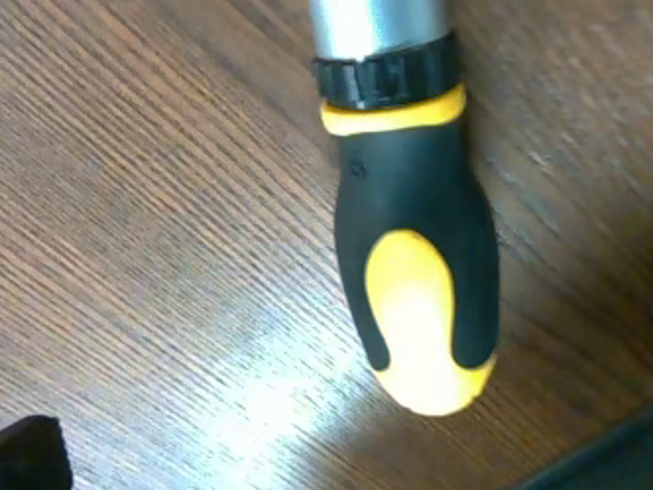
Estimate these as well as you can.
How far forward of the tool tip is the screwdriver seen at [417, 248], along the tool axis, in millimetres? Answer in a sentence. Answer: Only counting the approach direction, the screwdriver seen at [417, 248] is forward of the fingertip plane by 24 mm.
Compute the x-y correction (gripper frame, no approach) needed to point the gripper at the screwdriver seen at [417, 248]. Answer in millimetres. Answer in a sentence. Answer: Aligning the claw with the screwdriver seen at [417, 248] in the tool frame takes 8 mm right and 21 mm up.
